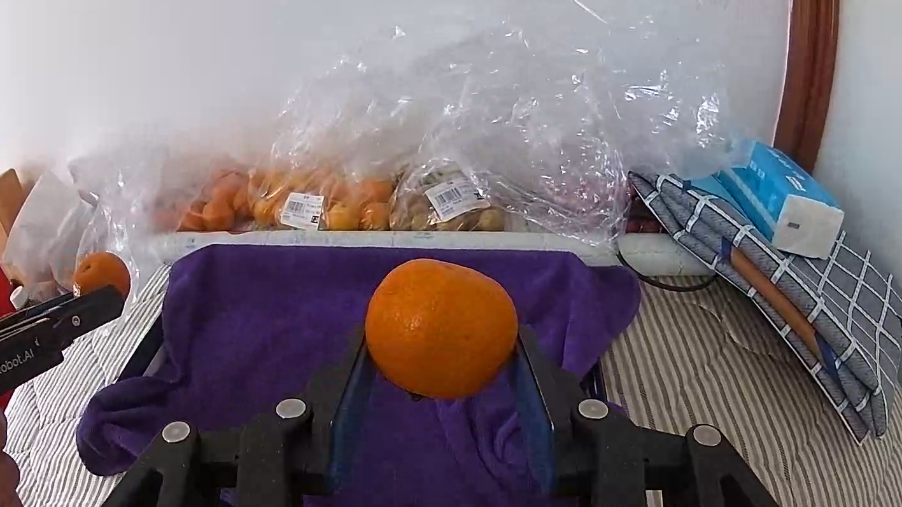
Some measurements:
The big orange at x=442, y=325 width? In centimetres, please. Leave out the unit. 4.2
Find the distance between the big orange at x=442, y=325 and the purple towel at x=439, y=483. In centimetres, please. Leave out the unit. 14.1
So how far away from us is the purple towel in this picture? In centimetres, please. Leave out the unit. 18.3
